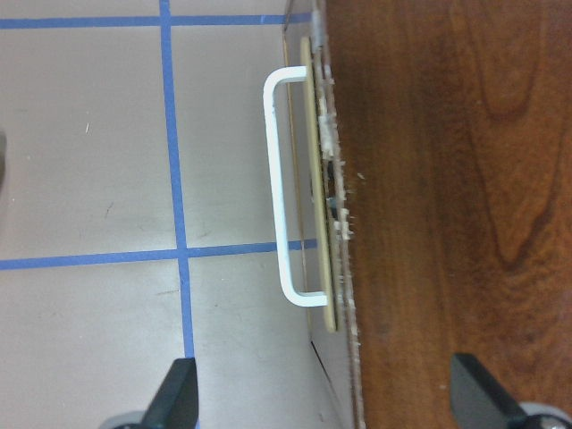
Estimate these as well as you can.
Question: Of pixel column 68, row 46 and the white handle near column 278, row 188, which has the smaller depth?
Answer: The white handle near column 278, row 188

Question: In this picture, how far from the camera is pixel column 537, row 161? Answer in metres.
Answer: 0.249 metres

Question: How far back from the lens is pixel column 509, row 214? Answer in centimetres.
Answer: 24.9 centimetres

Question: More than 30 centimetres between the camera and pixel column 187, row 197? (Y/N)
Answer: Y

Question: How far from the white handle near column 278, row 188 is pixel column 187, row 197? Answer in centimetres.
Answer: 17.6 centimetres

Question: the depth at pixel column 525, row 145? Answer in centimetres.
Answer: 24.8 centimetres

